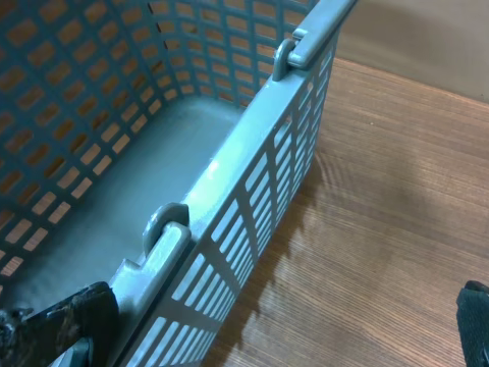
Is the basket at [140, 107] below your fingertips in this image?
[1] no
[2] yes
1
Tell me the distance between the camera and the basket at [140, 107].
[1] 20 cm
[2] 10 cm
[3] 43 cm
3
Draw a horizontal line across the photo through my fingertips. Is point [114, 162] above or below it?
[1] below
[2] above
2
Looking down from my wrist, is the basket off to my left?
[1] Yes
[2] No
1
